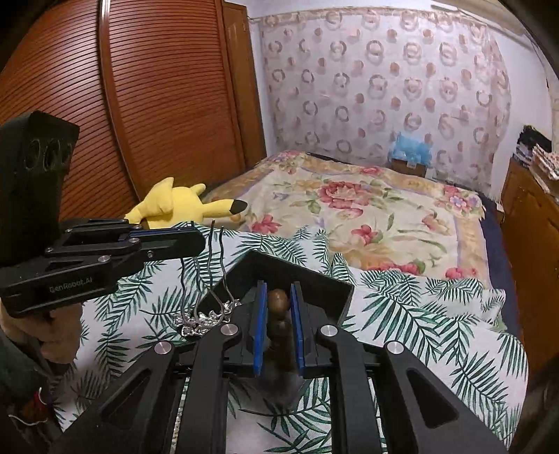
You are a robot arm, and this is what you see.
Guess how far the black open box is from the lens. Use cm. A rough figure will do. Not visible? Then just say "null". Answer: around 21cm
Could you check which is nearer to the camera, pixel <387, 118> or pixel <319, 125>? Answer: pixel <387, 118>
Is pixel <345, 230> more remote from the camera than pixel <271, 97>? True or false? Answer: false
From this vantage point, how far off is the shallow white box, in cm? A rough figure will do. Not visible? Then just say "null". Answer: null
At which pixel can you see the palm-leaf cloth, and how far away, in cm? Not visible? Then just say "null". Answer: <437, 332>, 18cm
